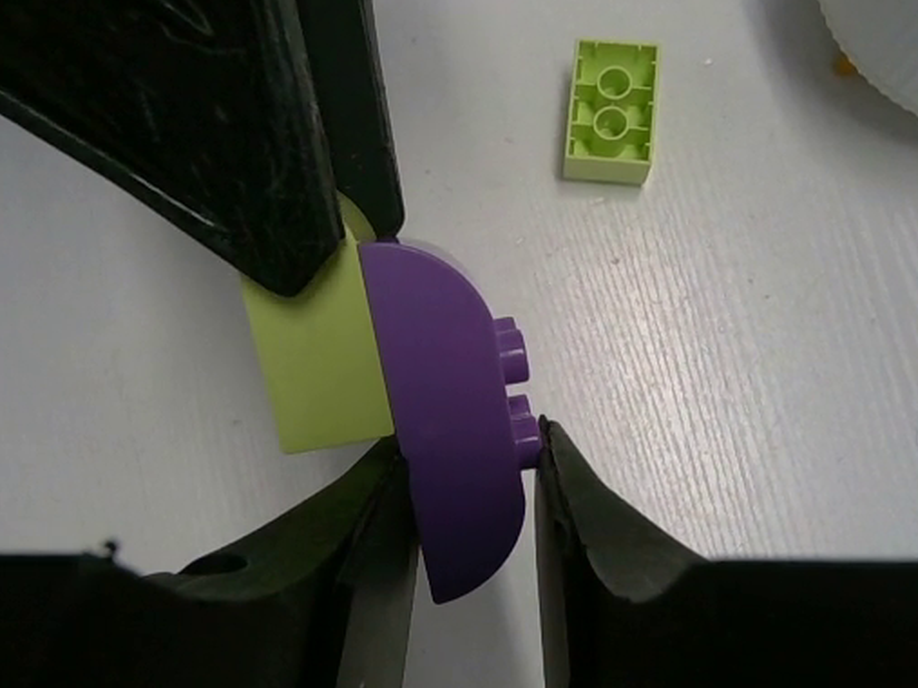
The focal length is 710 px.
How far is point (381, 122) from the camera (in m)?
0.137
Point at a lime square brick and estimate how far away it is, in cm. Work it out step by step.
Location: (609, 140)
Edges: (606, 182), (616, 41)
Size in the image = sqrt((616 - 606)^2 + (182 - 41)^2) = 141 px
Physical size: about 5.2 cm
Depth = focal length * physical size / size in the image = 710 * 5.2 / 141 = 26.2 cm
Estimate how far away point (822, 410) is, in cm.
26.2
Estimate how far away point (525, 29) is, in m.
0.288
